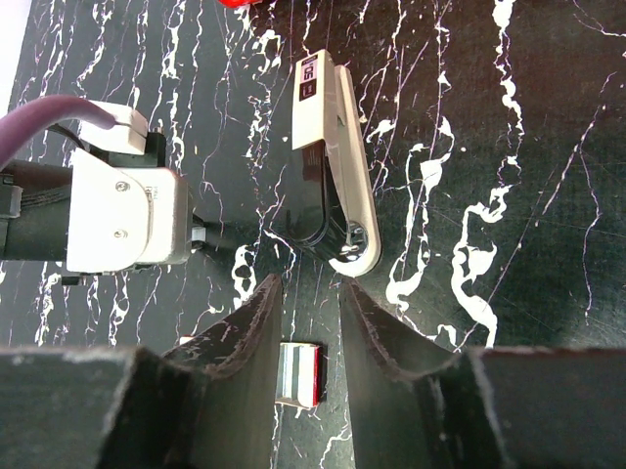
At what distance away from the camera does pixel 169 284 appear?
34.5cm

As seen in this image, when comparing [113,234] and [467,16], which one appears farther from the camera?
[467,16]

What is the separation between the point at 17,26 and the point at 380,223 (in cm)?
76.0

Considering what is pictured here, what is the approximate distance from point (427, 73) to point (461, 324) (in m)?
0.16

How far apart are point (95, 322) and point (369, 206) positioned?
32.0cm

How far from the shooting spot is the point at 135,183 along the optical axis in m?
0.16

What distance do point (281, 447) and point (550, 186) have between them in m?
0.24

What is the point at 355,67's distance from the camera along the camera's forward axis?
0.28m

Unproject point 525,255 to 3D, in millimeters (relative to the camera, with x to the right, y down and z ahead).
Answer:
(113, 9, 206)

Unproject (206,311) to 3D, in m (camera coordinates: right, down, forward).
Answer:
(-0.091, 0.060, 0.317)

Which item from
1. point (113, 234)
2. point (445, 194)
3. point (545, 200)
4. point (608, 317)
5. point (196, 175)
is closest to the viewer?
point (113, 234)

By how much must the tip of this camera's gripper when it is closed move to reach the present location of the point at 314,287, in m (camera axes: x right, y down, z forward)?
(0.000, 0.015, 0.120)

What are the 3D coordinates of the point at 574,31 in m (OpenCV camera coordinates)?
(0.144, -0.115, 0.211)

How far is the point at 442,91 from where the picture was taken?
0.24 metres

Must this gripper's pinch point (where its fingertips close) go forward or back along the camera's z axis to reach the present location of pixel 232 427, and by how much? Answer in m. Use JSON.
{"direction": "back", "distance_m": 0.090}

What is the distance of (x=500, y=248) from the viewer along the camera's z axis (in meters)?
0.21

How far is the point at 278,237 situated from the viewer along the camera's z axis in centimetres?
29.2

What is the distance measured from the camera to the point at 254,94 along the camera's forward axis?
33.0 centimetres

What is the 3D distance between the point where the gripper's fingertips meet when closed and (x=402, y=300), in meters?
0.10

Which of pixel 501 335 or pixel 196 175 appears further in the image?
pixel 196 175

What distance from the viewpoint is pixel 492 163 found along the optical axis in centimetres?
22.2

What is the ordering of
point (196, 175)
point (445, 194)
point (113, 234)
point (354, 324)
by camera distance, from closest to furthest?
point (354, 324) → point (113, 234) → point (445, 194) → point (196, 175)

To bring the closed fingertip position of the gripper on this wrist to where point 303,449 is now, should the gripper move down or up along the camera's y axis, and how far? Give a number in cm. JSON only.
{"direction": "down", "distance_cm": 12.1}

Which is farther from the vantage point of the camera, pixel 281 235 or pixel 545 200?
pixel 281 235

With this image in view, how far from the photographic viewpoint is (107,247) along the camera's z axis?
16.0 cm

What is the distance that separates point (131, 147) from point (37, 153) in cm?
49.0

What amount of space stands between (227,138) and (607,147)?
0.27m
